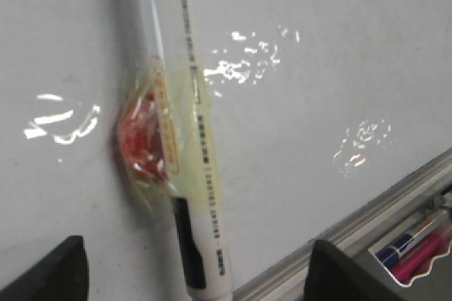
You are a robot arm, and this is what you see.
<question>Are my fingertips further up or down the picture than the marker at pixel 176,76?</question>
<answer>Down.</answer>
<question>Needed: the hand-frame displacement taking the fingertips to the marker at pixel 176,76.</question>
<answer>Left: 6 millimeters, up: 48 millimeters, forward: 26 millimeters.</answer>
